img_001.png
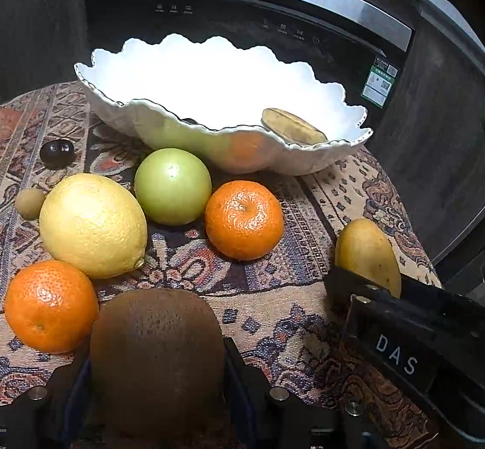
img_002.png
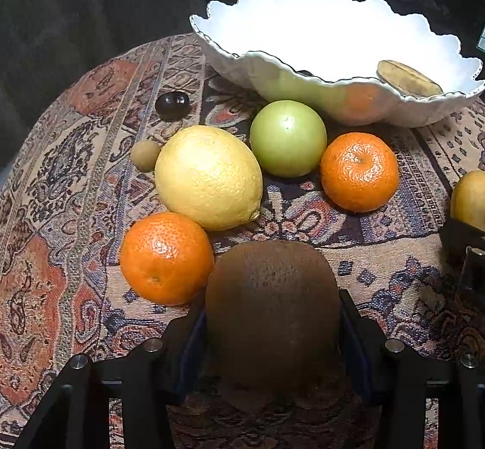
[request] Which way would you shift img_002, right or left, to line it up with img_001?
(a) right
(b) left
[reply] b
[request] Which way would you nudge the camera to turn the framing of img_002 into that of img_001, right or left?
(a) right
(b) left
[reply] a
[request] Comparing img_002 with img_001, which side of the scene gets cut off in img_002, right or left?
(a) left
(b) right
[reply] b
